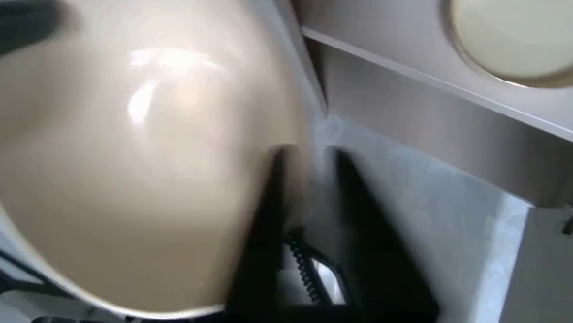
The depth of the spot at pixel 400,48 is 27.1cm.
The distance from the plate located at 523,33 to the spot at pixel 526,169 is 28.8cm.
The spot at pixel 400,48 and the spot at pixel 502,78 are 8.2cm apart.
